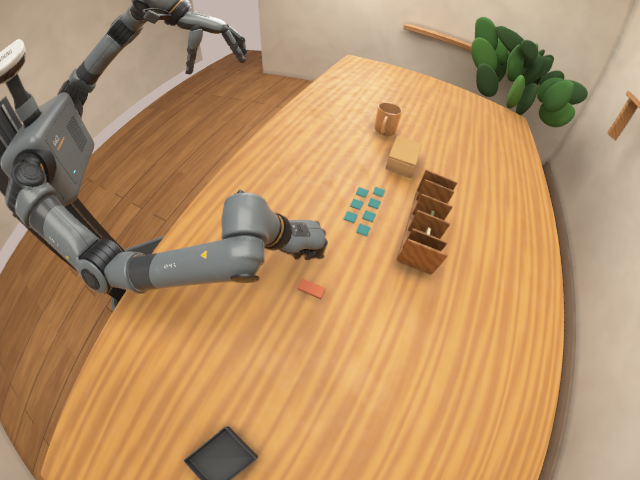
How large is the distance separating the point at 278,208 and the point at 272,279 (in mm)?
210

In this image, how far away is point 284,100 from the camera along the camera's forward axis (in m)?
2.426

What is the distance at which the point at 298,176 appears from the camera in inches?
31.57

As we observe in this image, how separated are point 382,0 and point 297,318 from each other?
261.7 centimetres

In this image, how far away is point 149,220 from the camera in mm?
1605

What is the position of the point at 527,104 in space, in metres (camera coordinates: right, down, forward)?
(1.306, -0.853, 1.206)

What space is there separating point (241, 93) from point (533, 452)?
10.800ft

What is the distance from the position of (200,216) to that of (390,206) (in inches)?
21.22

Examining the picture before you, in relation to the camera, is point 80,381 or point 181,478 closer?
point 181,478

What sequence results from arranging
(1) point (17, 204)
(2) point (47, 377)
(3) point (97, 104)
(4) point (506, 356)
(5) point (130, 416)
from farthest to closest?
(3) point (97, 104)
(2) point (47, 377)
(4) point (506, 356)
(5) point (130, 416)
(1) point (17, 204)

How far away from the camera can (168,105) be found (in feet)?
8.025

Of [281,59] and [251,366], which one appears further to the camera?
[281,59]

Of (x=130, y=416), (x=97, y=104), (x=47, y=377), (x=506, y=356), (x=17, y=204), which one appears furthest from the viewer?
(x=97, y=104)

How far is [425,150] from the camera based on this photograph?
0.908 metres

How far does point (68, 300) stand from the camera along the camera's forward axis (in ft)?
4.070

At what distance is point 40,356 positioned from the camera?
0.996 meters

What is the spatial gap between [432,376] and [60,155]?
1054 mm

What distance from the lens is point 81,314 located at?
1.207 m

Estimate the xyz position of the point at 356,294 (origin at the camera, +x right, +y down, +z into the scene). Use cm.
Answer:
(8.3, 12.5, 60.9)

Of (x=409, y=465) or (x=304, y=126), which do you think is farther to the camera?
(x=304, y=126)

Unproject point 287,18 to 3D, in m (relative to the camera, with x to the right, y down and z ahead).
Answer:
(-0.336, -2.290, 2.141)

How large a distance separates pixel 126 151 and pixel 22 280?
154.3cm

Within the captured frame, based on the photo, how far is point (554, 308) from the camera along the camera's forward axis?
1.916ft
